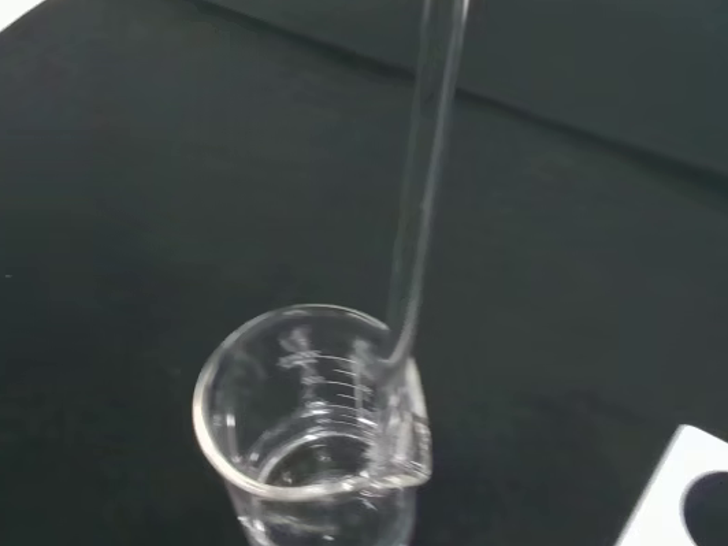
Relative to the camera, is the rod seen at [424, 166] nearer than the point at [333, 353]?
No.
